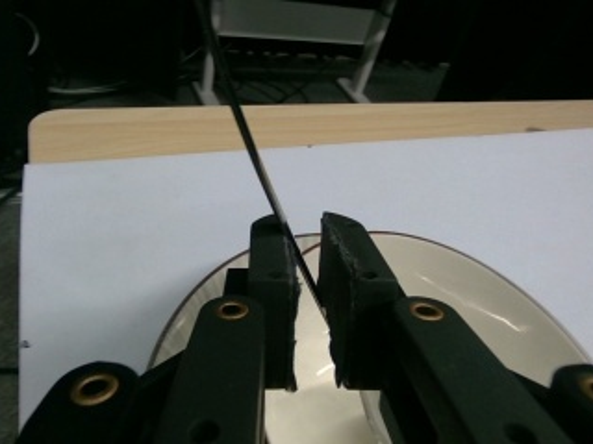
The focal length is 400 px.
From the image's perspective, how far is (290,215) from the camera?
10.55 inches

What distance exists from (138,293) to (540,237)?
297 mm

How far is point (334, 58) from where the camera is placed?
2.12 metres

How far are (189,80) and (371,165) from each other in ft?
4.94

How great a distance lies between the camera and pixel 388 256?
161mm

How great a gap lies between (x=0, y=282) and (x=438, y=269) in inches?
39.43

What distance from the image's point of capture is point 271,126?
0.37 m

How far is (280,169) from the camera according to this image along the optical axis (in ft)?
0.98

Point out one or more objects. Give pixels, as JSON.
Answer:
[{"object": "thin spoon handle", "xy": [254, 156]}]

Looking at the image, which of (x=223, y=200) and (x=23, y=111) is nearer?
(x=223, y=200)

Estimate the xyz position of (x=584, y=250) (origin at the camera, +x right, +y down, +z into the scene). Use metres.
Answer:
(0.222, 0.022, 0.325)

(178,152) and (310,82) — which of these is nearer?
(178,152)

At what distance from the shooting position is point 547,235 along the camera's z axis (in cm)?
32.8

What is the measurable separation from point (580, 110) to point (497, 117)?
0.605 ft

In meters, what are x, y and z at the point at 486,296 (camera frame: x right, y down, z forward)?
(0.072, 0.029, 0.158)

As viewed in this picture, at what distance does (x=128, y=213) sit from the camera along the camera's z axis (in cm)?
23.0

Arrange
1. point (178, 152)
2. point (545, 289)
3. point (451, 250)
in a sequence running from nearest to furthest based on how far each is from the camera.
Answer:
point (451, 250) → point (545, 289) → point (178, 152)

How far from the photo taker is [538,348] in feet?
0.49
